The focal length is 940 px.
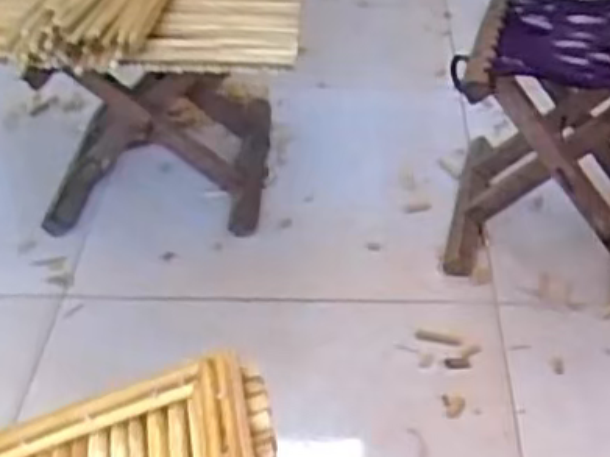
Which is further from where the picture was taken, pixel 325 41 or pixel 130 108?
pixel 325 41

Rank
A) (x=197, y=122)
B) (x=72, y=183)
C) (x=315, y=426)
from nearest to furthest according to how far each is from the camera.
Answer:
1. (x=315, y=426)
2. (x=72, y=183)
3. (x=197, y=122)

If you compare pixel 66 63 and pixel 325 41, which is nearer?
pixel 66 63

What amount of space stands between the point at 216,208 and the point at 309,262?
0.140 m

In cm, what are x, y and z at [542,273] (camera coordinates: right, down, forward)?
(25.4, 4.8, 100.9)

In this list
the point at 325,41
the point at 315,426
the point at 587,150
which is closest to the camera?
the point at 315,426

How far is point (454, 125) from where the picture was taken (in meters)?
1.238

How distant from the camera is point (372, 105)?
1.312 metres

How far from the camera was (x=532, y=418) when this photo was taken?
905mm

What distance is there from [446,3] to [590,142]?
1.782ft

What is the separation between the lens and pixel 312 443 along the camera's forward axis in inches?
34.52

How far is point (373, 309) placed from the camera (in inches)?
39.93

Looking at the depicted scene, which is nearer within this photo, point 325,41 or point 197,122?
point 197,122

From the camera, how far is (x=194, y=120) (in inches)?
50.33

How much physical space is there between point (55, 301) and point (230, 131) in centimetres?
32.5

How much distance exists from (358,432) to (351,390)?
53 mm

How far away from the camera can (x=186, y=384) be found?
390 millimetres

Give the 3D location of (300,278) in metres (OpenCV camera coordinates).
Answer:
(-0.005, 0.056, 1.054)

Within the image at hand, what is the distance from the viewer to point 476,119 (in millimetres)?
1205

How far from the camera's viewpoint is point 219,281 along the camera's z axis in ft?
3.442

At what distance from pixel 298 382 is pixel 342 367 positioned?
0.051 m

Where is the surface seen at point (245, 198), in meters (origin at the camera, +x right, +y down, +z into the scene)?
(-0.072, -0.036, 1.144)

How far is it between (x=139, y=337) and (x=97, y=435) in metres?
0.617
